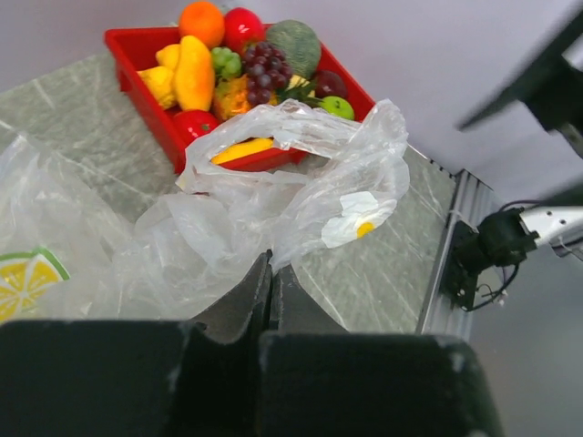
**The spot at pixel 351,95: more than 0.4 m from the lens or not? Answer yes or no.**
Yes

